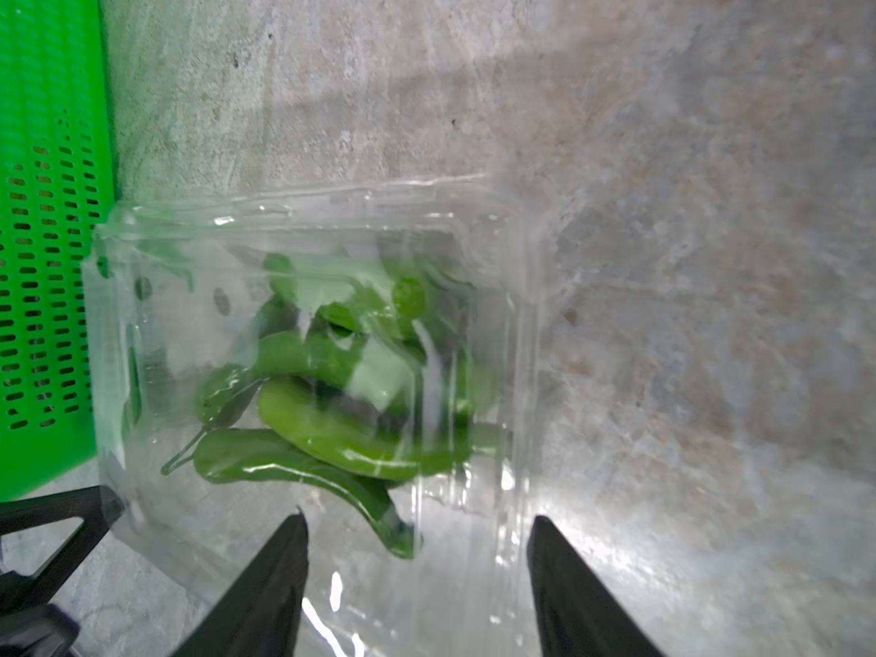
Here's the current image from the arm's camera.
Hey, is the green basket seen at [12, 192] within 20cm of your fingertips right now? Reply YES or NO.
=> NO.
